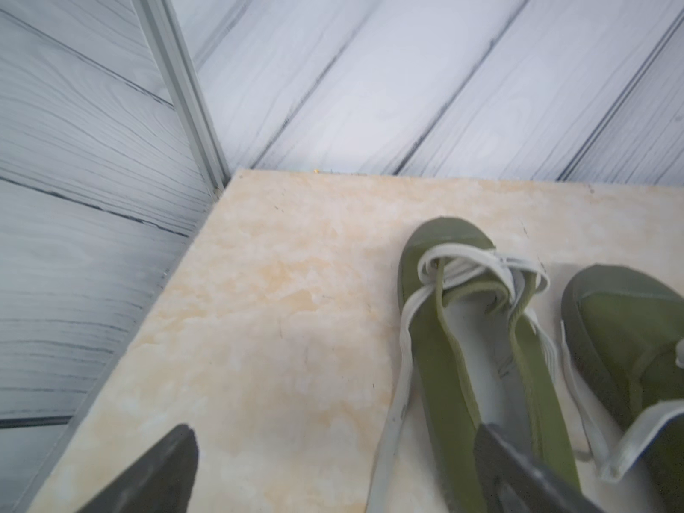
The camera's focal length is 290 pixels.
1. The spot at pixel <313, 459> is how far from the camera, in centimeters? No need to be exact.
Depth: 20 centimeters.
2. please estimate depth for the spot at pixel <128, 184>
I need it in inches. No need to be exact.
That's 12 inches.
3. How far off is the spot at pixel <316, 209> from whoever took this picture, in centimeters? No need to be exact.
Around 37 centimeters.
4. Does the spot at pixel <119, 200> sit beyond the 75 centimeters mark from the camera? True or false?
False
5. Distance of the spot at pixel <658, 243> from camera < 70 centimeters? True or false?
True
